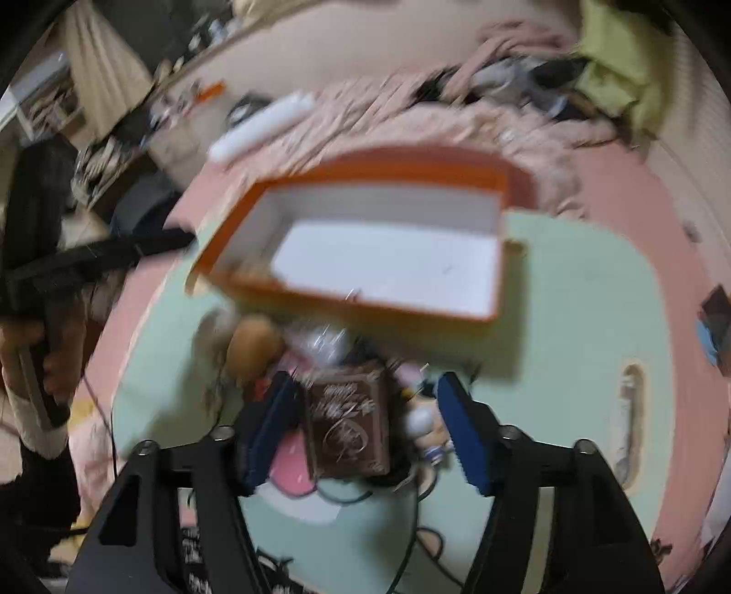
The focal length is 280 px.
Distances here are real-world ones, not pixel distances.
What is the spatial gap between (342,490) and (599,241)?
29.8 centimetres

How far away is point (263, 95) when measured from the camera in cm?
108.3

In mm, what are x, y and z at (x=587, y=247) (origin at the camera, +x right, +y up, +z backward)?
(200, 54, -193)

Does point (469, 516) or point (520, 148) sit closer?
point (469, 516)

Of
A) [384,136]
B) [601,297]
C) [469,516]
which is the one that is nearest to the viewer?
[469,516]

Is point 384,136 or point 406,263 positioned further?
point 384,136

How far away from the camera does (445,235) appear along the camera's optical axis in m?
0.236

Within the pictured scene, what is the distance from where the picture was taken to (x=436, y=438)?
157 millimetres

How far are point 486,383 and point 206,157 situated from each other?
4.875 ft

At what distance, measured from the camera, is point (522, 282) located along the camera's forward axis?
0.648 ft

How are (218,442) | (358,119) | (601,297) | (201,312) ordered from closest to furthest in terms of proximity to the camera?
(218,442), (601,297), (201,312), (358,119)

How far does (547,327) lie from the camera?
0.573 feet

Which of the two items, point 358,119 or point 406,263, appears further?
point 358,119

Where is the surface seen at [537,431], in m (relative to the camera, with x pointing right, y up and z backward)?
(0.109, -0.079, -0.143)

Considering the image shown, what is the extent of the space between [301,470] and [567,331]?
8.47 inches

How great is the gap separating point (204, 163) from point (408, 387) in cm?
147.7

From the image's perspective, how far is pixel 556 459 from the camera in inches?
2.36

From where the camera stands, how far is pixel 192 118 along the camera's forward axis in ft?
3.113

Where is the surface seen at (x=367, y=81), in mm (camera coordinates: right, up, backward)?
(8, 926, -886)

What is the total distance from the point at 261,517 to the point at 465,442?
0.575 feet

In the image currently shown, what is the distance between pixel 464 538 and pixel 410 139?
0.605 meters

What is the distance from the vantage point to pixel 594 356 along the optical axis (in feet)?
0.498

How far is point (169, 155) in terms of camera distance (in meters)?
1.050
